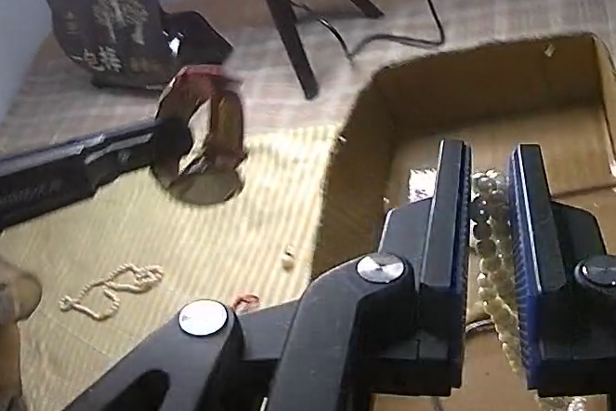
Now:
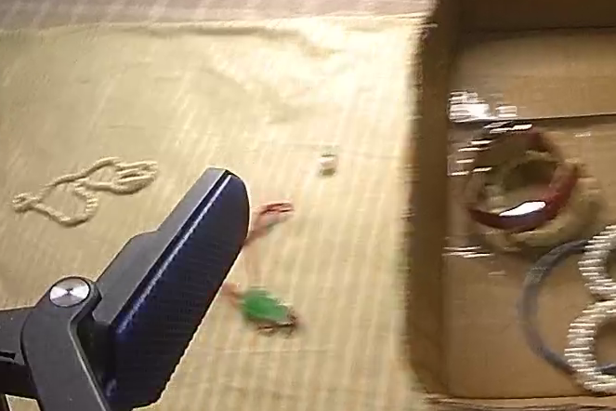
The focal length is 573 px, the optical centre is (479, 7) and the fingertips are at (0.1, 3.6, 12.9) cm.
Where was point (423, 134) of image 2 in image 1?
[326, 238]
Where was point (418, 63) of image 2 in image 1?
[327, 176]
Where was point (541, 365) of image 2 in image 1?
out of view
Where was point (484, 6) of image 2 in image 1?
[413, 107]
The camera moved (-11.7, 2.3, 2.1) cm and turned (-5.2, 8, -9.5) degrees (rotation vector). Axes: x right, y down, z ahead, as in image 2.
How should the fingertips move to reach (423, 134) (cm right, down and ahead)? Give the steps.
Same point in image 1: (326, 238)
Lens distortion: too large to triangulate
Depth by eye ≈ 28.2 cm
Right of the camera ≈ -2.8 cm
Down from the camera ≈ 6.4 cm
From the fingertips = (right, down, depth) - fingertips = (-2.8, 6.4, 28.2) - (0.1, 3.6, 12.9) = (-2.9, 2.8, 15.3) cm
Would the fingertips close on that exact spot? no
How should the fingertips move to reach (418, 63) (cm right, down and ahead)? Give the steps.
Same point in image 1: (327, 176)
Lens distortion: large, but it has little effect on this depth
With the camera's turn undone = (327, 176) rotated by (5.2, -8, 9.5) degrees = (219, 93)
Shift in x = 219 - 418 = -199 px
Pixels from centre = 219 - 479 = -260 px
Depth = (focal length · move right - pixels from centre · move ahead) / shift = (573 · (-11.7) - (-260) · 2.1) / (-199) = (-6704.1 - (-546)) / (-199) = -6158.1 / (-199) = 30.9 cm
Right of the camera = (x - centre x) · depth / focal length = (418 - 479) · 30.9 / 573 = -3.3 cm
Down from the camera = (y - centre y) · depth / focal length = (63 - 7) · 30.9 / 573 = 3.0 cm
From the fingertips = (right, down, depth) - fingertips = (-3.3, 3.0, 30.9) - (0.1, 3.6, 12.9) = (-3.4, -0.6, 18.0) cm
Would the fingertips close on that exact spot? no
